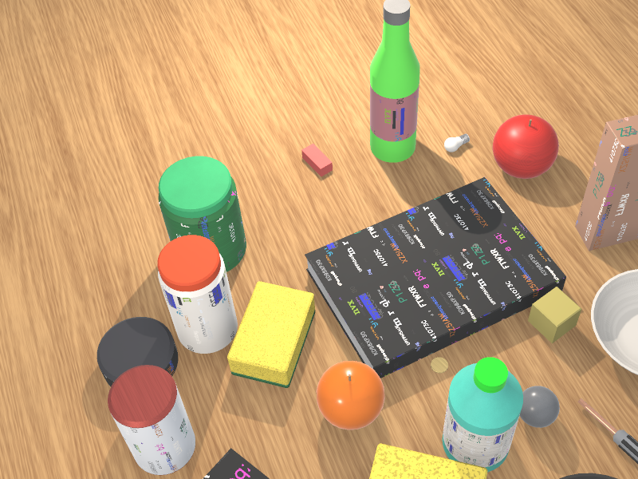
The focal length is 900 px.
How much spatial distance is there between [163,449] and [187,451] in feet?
0.149

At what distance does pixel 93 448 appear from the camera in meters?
0.952

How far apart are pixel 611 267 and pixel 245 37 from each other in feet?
2.057

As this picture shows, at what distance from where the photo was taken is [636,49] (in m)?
1.278

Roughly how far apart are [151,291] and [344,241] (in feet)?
0.778

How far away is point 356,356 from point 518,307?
192 millimetres

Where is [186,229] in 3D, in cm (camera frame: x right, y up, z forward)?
(-14.7, 1.1, 99.7)

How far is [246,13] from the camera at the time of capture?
4.479 ft

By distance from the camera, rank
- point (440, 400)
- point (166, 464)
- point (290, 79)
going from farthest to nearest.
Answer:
point (290, 79), point (440, 400), point (166, 464)

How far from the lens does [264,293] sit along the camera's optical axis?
101.4cm

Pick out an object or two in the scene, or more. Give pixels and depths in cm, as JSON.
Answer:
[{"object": "ball", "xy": [539, 406], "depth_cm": 91.3}, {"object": "can", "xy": [152, 419], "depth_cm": 83.6}, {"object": "cube", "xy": [554, 314], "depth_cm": 97.9}]

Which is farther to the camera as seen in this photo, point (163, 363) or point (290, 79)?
point (290, 79)

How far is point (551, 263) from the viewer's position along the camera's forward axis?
3.374ft

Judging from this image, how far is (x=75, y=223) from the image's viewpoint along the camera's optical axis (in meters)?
1.136

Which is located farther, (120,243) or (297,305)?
(120,243)

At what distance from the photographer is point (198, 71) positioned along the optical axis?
1.294m

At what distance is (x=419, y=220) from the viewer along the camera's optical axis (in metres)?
1.074

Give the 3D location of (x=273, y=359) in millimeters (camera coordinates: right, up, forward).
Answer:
(-49, -129, 962)
